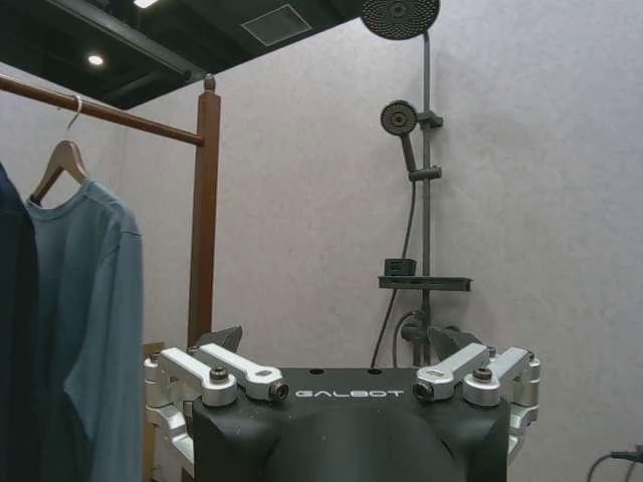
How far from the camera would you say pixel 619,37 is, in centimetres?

Roughly 110.2 centimetres.

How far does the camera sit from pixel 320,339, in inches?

Roughly 60.6 inches.

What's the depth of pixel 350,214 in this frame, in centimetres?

Roughly 152.5 centimetres.

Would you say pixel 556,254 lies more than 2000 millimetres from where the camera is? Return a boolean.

False

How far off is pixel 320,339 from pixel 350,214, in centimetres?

Roughly 50.4 centimetres.

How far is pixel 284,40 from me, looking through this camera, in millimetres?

Roughly 4180 millimetres.

